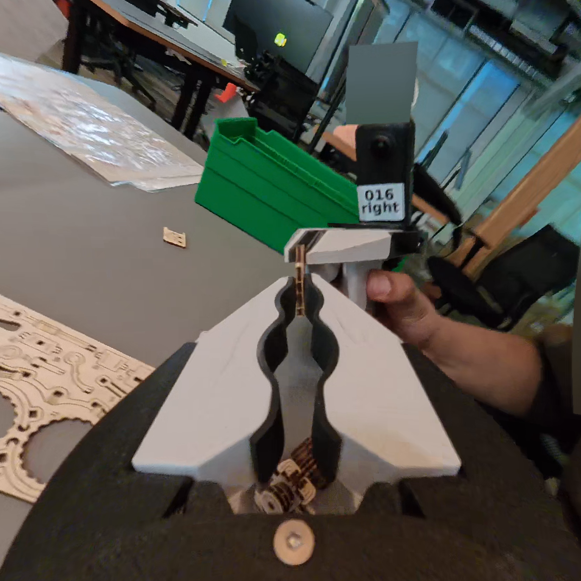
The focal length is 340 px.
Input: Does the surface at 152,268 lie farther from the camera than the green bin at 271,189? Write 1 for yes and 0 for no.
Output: 0
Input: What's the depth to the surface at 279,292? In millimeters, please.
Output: 117 mm from the camera.
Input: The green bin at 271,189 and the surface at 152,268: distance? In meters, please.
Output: About 0.190 m apart.
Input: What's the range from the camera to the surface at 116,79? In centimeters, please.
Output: Looks like 310.5 cm.
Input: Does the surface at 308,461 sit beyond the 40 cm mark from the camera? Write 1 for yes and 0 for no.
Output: 0
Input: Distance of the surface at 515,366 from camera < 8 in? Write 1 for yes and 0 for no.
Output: 0
